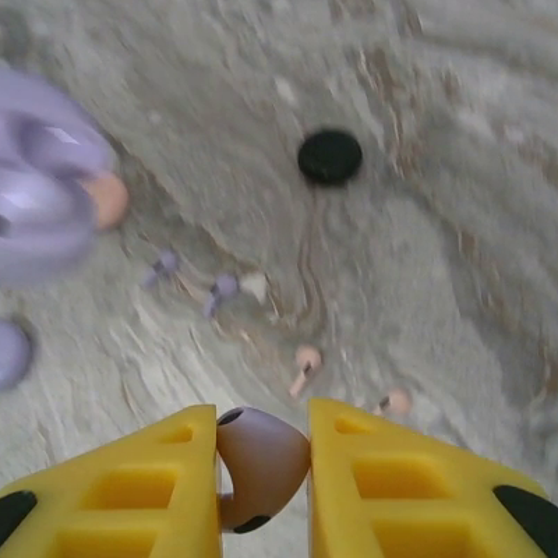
From the camera's view, would pushing the black round disc on its left side make it slide toward the tiny lilac stemmed earbud at (166, 264)?
A) yes
B) no
B
Which way, left or right in the camera view, would the black round disc need to slide to close the horizontal gap with the tiny lilac stemmed earbud at (166, 264)?
A) right
B) left
B
